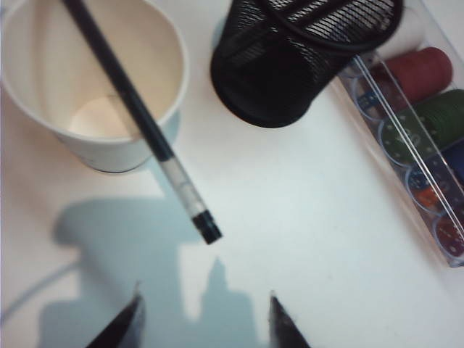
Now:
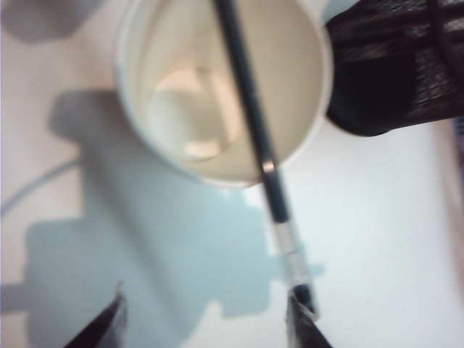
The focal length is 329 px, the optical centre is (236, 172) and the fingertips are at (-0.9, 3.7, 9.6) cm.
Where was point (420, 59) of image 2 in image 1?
[295, 43]
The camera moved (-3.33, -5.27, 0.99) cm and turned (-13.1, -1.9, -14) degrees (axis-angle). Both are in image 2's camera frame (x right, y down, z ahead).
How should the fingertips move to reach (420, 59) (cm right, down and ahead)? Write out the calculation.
In image 1: (295, 43)
Lens distortion: small
Corrected for the turn = (295, 43) rotated by (13.1, 1.9, 14) degrees = (358, -32)
Disparity in y = -32 − 59 = -91 px
Pixels from centre = -32 − 172 = -204 px
Depth = (focal length × move down − pixels from centre × move ahead) ÷ disparity = (329 × (-5.27) − (-204) × 0.99) ÷ (-91) = (-1733.83 − (-201.96)) ÷ (-91) = -1531.87 ÷ (-91) = 16.8 cm
Right of the camera = (x − centre x) × depth ÷ focal length = (420 − 236) × 16.8 ÷ 329 = 9.4 cm
Down from the camera = (y − centre y) × depth ÷ focal length = (59 − 172) × 16.8 ÷ 329 = -5.8 cm
Offset = (right, down, depth) − fingertips = (9.4, -5.8, 16.8) − (-0.9, 3.7, 9.6) = (10.3, -9.5, 7.2) cm
Between the fingers? no
